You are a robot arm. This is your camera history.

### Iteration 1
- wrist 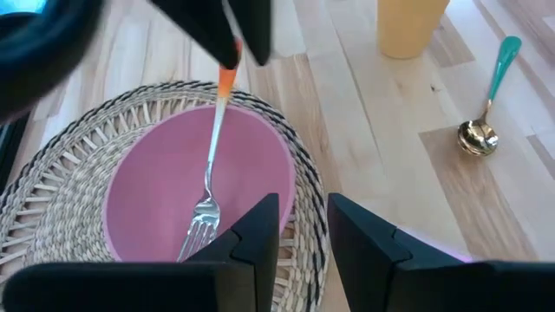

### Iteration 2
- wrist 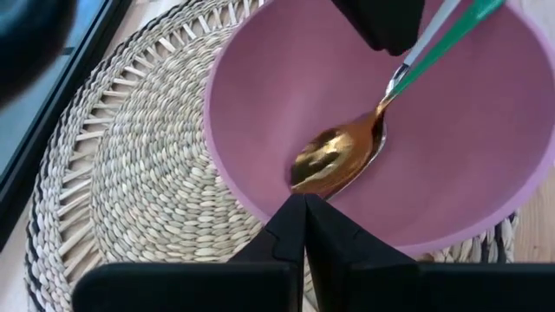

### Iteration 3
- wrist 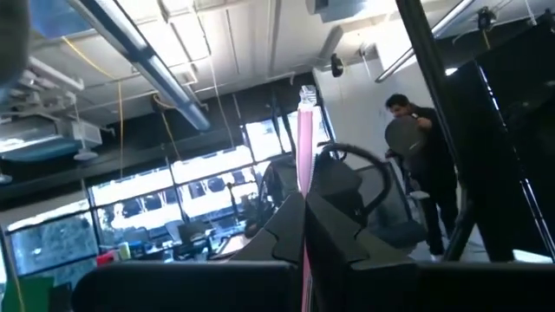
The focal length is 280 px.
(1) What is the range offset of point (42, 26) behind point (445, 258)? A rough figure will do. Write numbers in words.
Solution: One hundred fifty-six centimetres.
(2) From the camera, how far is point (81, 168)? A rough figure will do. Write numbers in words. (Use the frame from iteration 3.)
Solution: Four hundred thirty centimetres.
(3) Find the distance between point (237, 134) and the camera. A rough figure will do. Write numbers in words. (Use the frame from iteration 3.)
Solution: Four hundred forty-five centimetres.
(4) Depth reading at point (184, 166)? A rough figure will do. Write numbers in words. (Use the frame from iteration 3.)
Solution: Four hundred thirty-eight centimetres.
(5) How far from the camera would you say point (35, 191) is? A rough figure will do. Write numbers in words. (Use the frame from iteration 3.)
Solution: Four hundred twenty-nine centimetres.
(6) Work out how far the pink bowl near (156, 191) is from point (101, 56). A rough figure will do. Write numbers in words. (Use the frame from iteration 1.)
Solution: Thirty centimetres.
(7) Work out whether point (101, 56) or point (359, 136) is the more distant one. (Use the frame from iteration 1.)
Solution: Point (101, 56).
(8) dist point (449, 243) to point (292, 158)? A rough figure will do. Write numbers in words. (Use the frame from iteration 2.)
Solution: Eleven centimetres.
